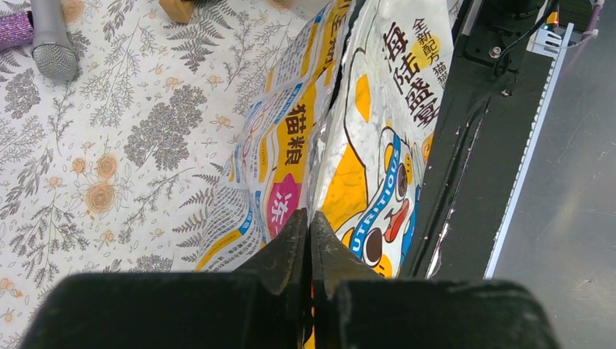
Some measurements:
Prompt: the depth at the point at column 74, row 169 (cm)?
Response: 44.6 centimetres

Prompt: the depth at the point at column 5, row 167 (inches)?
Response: 17.9 inches

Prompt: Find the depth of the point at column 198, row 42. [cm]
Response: 46.7 centimetres

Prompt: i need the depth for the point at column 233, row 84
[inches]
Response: 17.7 inches

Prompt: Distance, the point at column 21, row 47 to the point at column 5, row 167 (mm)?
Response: 178 millimetres

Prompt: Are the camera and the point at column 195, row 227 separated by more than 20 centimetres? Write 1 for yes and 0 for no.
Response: 1

